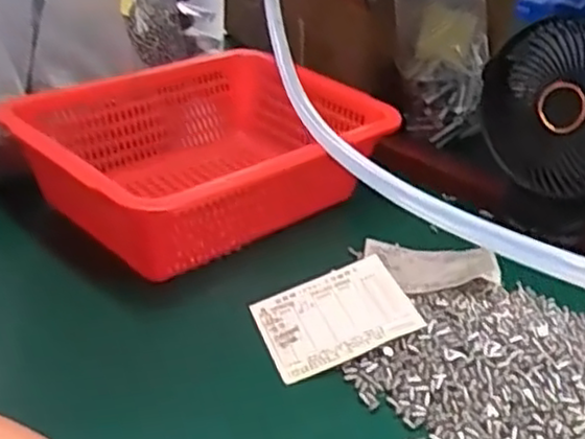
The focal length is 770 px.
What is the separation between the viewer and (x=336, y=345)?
55.7cm

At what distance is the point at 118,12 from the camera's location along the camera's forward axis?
0.901m

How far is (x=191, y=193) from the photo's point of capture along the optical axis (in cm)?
56.6

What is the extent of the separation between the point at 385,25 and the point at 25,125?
42.0 centimetres

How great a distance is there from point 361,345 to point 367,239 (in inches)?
5.87

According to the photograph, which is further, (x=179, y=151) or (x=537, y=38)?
(x=179, y=151)

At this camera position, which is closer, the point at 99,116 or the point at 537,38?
the point at 537,38

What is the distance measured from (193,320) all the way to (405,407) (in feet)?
0.633

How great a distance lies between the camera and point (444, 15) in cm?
88.1

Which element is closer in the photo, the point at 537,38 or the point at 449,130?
the point at 537,38

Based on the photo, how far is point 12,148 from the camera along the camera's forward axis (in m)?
0.709

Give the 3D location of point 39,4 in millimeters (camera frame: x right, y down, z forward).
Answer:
(-292, -248, 896)

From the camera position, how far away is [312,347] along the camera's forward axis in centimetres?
56.1

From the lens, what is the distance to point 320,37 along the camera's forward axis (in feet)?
3.208

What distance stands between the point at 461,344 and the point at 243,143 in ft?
1.402

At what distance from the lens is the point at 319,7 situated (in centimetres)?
92.9

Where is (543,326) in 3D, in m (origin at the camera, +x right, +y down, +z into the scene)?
(0.186, 0.079, 0.568)

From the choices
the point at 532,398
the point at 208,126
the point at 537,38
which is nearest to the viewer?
the point at 532,398

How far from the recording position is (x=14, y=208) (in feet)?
2.351

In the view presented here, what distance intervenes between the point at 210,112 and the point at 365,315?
1.176ft

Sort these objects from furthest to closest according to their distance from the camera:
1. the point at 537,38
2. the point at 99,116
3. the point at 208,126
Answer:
the point at 208,126 > the point at 99,116 > the point at 537,38

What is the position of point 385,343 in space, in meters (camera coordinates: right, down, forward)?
(0.067, 0.089, 0.554)

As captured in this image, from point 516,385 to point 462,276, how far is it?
11.8 cm
